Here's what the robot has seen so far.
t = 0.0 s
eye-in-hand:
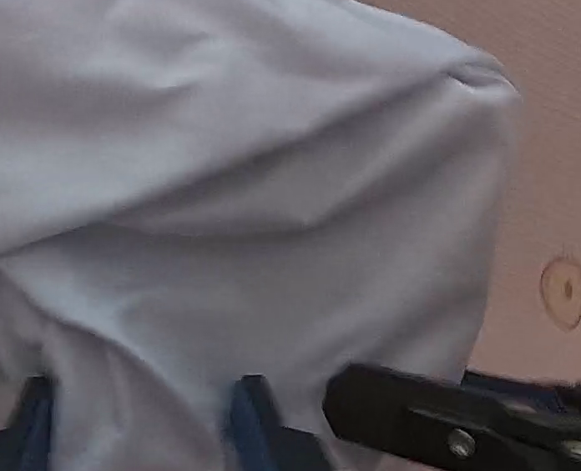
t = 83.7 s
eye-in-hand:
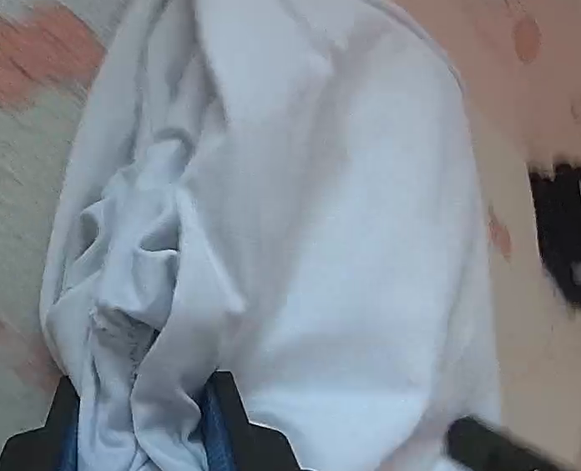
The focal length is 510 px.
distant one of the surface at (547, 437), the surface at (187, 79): The surface at (547, 437).
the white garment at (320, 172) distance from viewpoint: 144 millimeters.
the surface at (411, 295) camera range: 154 millimeters.
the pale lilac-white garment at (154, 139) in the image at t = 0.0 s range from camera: 112 millimeters.
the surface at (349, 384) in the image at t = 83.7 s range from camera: 140 millimeters.
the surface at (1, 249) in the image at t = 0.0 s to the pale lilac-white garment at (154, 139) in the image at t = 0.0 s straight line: 43 millimeters.
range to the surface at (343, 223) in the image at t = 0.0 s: 126 millimeters.
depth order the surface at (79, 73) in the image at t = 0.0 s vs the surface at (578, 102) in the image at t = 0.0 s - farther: The surface at (578, 102) in the image at t = 0.0 s.
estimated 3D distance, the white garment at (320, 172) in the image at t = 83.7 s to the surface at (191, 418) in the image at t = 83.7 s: 75 millimeters.
